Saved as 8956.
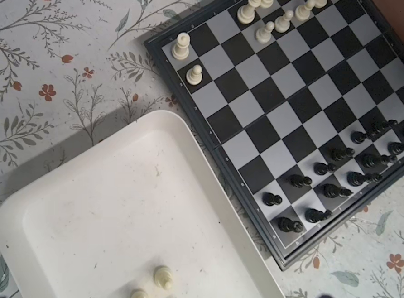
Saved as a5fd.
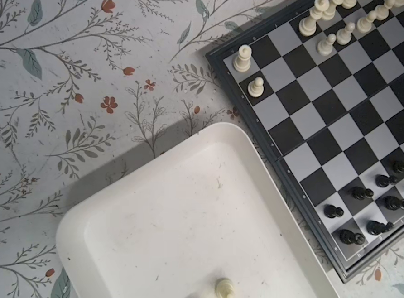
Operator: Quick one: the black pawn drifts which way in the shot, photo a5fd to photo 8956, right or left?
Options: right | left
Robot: left
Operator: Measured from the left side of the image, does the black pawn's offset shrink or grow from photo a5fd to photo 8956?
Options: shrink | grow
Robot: shrink
